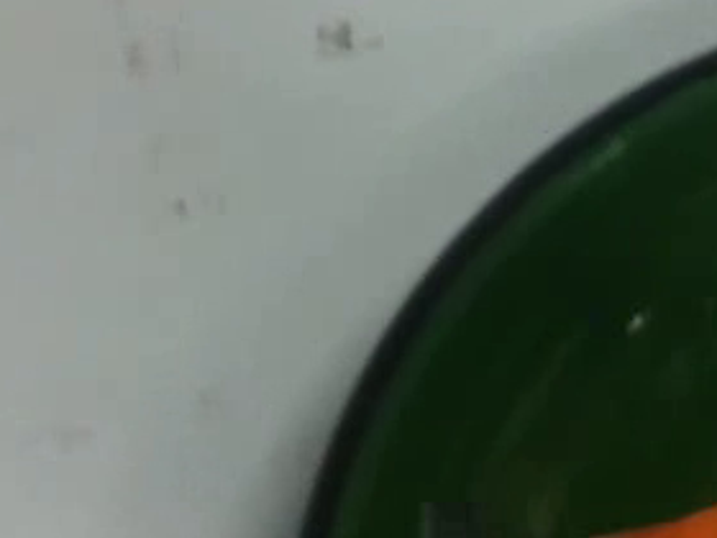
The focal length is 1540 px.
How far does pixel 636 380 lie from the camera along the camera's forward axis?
25.2cm

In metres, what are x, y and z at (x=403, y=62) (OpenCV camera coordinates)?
(0.008, -0.037, 0.277)

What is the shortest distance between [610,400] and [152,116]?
96 millimetres

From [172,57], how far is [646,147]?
0.294 feet

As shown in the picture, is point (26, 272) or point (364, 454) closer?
point (364, 454)

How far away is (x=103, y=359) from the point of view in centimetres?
26.9

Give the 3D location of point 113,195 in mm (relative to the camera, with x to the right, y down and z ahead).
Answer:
(-43, -13, 275)

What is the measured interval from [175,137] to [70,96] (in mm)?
21

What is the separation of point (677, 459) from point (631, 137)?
0.054 meters

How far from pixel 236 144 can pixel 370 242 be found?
30mm

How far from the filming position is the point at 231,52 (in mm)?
280

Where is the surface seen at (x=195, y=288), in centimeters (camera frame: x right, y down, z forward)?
(-2.8, 0.3, 27.0)

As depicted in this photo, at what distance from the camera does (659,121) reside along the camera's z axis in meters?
0.240

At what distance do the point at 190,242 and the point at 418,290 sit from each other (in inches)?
1.95

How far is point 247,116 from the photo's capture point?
0.908 ft

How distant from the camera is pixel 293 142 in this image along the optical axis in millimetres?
275

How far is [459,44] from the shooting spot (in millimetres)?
277

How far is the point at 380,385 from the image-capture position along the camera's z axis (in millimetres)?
236

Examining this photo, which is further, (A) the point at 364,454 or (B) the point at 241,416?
(B) the point at 241,416

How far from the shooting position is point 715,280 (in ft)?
0.829
